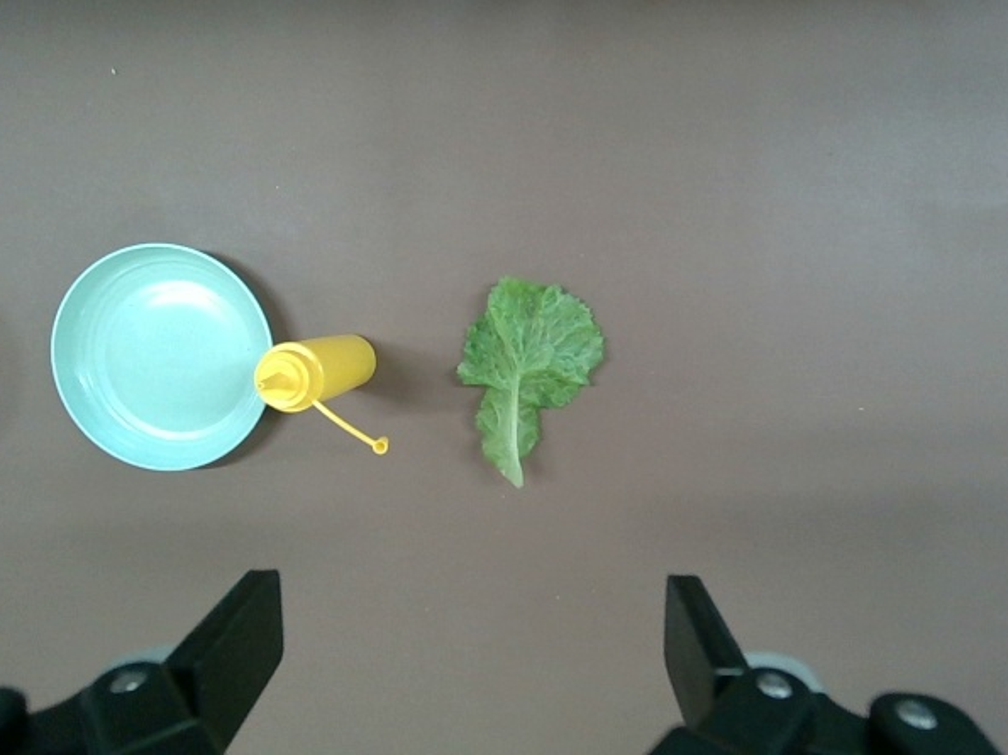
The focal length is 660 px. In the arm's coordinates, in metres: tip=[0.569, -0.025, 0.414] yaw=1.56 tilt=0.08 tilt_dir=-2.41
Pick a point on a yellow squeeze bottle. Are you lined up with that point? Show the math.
Yellow squeeze bottle: pixel (305, 373)
Going straight down, the gripper lands at: (531, 395)
Error right in the image ≈ -0.145 m
Error up in the image ≈ 0.030 m
Image right, in the arm's axes = (cos(yaw), sin(yaw)) = (cos(1.56), sin(1.56)) = (0.011, 1.000)
Image up, in the arm's axes = (-sin(yaw), cos(yaw)) = (-1.000, 0.011)
Move = error right × image right + error up × image up = -0.145 × (0.011, 1.000) + 0.030 × (-1.000, 0.011) = (-0.032, -0.145) m
New position = tip + move = (0.569, -0.025) + (-0.032, -0.145) = (0.537, -0.170) m
Length of the move = √((-0.032)² + (-0.145)²) = 0.148 m
Lined up (within 0.02 m)? 0.148 ≥ 0.02, so no
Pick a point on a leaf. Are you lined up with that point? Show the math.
Leaf: pixel (536, 347)
Going straight down, the gripper lands at: (531, 395)
Error right in the image ≈ 0.005 m
Error up in the image ≈ 0.040 m
Image right, in the arm's axes = (cos(yaw), sin(yaw)) = (cos(1.56), sin(1.56)) = (0.011, 1.000)
Image up, in the arm's axes = (-sin(yaw), cos(yaw)) = (-1.000, 0.011)
Move = error right × image right + error up × image up = 0.005 × (0.011, 1.000) + 0.040 × (-1.000, 0.011) = (-0.040, 0.005) m
New position = tip + move = (0.569, -0.025) + (-0.040, 0.005) = (0.529, -0.020) m
Length of the move = √((-0.040)² + 0.005²) = 0.040 m
Lined up (within 0.02 m)? 0.040 ≥ 0.02, so no
